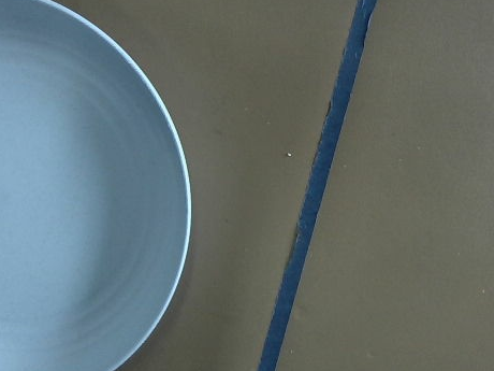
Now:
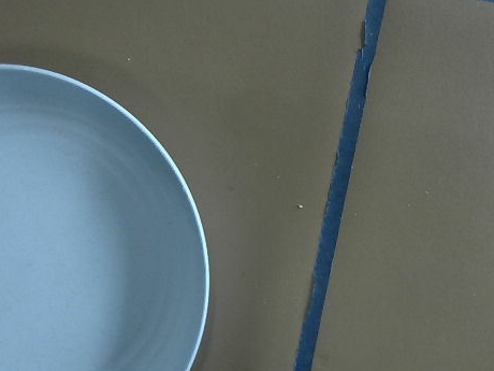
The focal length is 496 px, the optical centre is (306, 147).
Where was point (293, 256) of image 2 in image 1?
[279, 205]
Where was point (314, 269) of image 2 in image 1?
[299, 219]
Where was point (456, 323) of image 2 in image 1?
[439, 282]
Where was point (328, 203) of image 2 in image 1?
[317, 153]
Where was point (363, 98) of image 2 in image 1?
[361, 47]
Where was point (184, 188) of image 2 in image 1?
[170, 127]
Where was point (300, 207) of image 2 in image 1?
[288, 155]
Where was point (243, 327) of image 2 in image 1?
[223, 273]
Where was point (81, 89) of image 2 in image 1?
[67, 16]
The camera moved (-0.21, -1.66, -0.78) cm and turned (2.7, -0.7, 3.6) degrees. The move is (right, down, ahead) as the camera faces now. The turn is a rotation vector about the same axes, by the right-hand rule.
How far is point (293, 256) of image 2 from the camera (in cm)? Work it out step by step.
Same point in image 1: (279, 205)
Lens distortion: small
With the camera's turn undone = (279, 205) rotated by (-2.7, 0.7, -3.6) degrees = (289, 230)
Disparity in y = 230 - 256 = -26 px
Pixels from centre = 230 - 147 = 83 px
Depth = (focal length · move down - pixels from centre · move ahead) / disparity = (496 · (-1.66) - 83 · (-0.78)) / (-26) = (-823.36 - (-64.74)) / (-26) = -758.62 / (-26) = 29.2 cm
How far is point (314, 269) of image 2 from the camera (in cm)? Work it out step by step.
Same point in image 1: (299, 219)
Lens distortion: small
With the camera's turn undone = (299, 219) rotated by (-2.7, 0.7, -3.6) degrees = (310, 243)
Disparity in y = 243 - 269 = -26 px
Pixels from centre = 243 - 147 = 96 px
Depth = (focal length · move down - pixels from centre · move ahead) / disparity = (496 · (-1.66) - 96 · (-0.78)) / (-26) = (-823.36 - (-74.88)) / (-26) = -748.48 / (-26) = 28.8 cm
